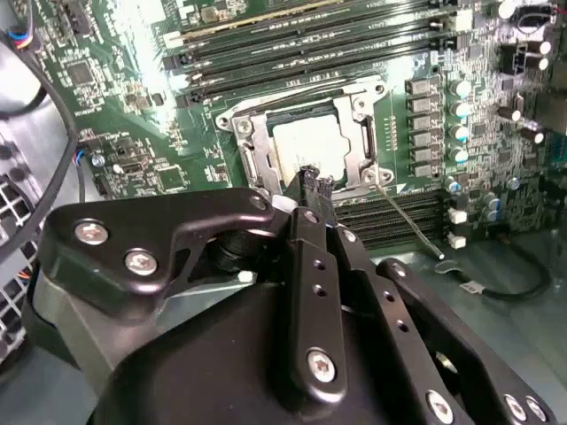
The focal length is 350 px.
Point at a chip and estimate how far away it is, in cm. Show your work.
Location: (80, 73)
Edge pixels: (76, 64), (84, 83)
Span in the image = √((84 - 76)² + (83 - 64)²) = 21 px
Real span ≈ 1.1 cm
Distance = focal length × real span / span in the image = 350 × 1.1 / 21 = 18.3 cm
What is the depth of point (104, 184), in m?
0.231
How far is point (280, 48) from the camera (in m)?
0.192
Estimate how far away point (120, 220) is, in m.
0.079
